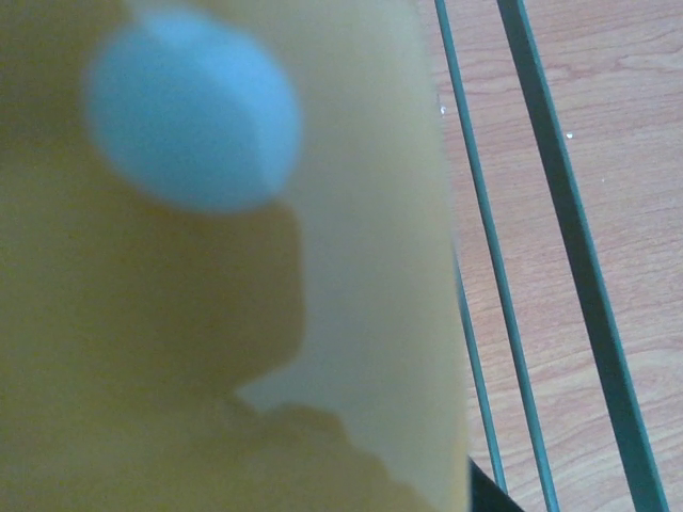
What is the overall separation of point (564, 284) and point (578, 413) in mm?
67

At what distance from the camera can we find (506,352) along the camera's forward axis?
8.56 inches

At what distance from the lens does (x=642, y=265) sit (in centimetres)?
23.1

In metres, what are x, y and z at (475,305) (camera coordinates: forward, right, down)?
(0.223, 0.072, 0.028)

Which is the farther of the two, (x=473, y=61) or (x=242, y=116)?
(x=473, y=61)

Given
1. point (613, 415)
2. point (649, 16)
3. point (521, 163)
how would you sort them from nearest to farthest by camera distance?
point (613, 415), point (521, 163), point (649, 16)

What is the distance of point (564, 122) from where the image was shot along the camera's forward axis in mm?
251

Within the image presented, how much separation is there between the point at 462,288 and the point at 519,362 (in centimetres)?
4.7

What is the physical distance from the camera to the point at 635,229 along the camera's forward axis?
0.775 ft

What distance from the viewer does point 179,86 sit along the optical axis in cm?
14.9

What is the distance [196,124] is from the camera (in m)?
0.149

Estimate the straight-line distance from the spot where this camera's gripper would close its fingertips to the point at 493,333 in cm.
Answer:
14.7

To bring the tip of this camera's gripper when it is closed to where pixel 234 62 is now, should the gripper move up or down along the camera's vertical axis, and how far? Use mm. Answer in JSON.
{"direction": "up", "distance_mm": 103}

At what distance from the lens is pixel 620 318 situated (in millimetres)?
224

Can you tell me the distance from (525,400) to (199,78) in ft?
0.691

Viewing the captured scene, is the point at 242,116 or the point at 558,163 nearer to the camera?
the point at 242,116

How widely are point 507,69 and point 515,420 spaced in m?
0.206

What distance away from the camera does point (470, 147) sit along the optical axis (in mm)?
244

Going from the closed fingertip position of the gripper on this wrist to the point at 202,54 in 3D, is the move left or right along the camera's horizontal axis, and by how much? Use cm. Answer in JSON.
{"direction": "left", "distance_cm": 5.2}

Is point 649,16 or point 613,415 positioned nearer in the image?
point 613,415

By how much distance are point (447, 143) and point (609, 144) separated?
0.325ft

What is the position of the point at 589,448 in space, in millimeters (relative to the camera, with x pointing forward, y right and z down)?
(208, 125, 98)

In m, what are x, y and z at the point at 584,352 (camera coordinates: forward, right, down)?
(0.219, 0.129, 0.052)

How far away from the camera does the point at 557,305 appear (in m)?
0.224

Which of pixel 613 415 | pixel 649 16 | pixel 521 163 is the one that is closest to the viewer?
pixel 613 415

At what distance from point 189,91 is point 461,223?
0.154 m

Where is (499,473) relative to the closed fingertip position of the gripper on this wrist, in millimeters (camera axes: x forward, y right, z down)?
(107, 76, 75)
